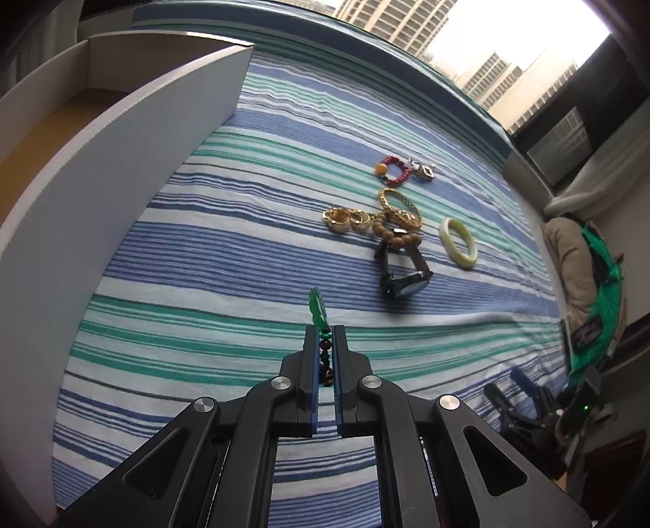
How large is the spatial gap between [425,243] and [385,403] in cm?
26.8

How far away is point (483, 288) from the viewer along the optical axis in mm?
316

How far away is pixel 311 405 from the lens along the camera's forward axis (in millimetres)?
65

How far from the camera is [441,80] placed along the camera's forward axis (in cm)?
54.0

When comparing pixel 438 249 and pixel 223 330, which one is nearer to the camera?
pixel 223 330

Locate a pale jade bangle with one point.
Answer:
[459,242]

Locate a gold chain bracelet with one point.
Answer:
(400,207)

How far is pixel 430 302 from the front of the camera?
0.26 meters

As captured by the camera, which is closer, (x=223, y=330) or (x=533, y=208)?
(x=223, y=330)

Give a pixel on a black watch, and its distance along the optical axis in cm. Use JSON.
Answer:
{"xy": [404, 280], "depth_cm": 21.3}

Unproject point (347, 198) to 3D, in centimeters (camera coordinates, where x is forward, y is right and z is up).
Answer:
(27.2, 2.8, 8.0)

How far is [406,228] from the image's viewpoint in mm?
279

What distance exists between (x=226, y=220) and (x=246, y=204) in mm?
26

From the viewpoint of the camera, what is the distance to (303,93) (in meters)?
0.36

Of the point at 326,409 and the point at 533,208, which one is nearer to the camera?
the point at 326,409

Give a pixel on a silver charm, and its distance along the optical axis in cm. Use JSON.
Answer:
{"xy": [425, 171], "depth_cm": 37.0}

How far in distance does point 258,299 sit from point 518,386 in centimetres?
39.4

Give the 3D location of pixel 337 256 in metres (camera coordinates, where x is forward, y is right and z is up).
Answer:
(0.230, 0.014, 0.012)

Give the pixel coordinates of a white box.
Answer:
[122,134]

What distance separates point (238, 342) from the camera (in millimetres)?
162

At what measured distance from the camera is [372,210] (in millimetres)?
279

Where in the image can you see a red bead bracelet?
(392, 169)

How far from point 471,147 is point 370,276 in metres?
0.73
